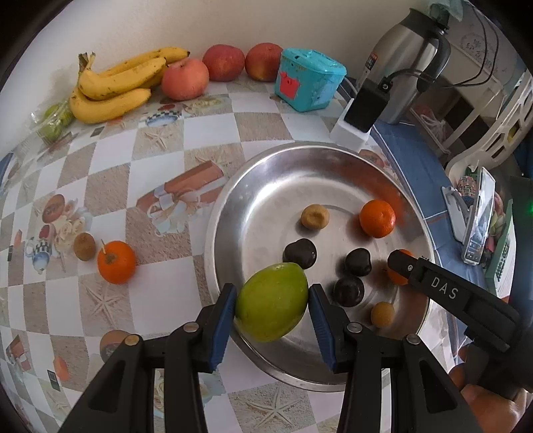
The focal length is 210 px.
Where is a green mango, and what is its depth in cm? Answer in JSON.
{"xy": [272, 301], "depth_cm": 10.3}
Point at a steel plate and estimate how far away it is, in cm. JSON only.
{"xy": [266, 187], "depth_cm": 19.2}
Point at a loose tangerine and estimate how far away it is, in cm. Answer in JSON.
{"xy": [117, 262], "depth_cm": 12.6}
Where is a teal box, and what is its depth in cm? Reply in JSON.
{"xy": [308, 80], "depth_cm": 21.1}
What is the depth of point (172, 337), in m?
0.068
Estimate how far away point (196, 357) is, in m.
0.063
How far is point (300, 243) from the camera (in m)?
0.169
